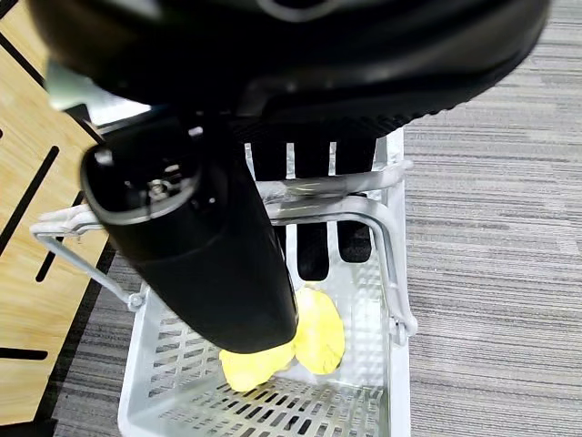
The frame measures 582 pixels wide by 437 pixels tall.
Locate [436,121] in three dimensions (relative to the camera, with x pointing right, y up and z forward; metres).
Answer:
(0.441, 0.321, 0.832)

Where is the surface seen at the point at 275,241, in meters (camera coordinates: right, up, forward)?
(-0.005, -0.005, 0.089)

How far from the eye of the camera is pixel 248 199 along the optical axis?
71mm

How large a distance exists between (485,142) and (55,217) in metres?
0.950

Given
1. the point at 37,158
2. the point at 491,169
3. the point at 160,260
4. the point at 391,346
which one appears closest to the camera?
the point at 160,260

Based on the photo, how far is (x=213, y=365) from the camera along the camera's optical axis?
1.211 ft

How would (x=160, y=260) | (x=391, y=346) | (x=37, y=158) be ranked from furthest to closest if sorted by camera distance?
(x=37, y=158) > (x=391, y=346) > (x=160, y=260)

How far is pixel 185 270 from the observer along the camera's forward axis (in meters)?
0.067

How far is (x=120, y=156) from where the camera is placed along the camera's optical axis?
0.061m

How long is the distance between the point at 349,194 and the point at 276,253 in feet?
0.113

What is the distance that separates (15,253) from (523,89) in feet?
4.423

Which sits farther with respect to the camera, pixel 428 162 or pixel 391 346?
pixel 428 162

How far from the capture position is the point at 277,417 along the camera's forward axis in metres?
0.300

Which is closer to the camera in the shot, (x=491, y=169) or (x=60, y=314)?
(x=60, y=314)

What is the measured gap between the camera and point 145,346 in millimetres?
293

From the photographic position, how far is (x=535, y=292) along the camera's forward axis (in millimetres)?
575

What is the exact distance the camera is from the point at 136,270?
6.8 cm

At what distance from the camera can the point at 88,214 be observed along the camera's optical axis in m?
0.147

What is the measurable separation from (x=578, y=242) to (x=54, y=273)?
112.0cm

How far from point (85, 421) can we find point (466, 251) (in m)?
0.897

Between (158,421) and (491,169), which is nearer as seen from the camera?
(158,421)

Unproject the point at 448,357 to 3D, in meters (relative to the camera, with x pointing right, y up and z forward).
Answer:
(0.311, -0.254, 0.538)

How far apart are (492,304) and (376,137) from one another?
663mm
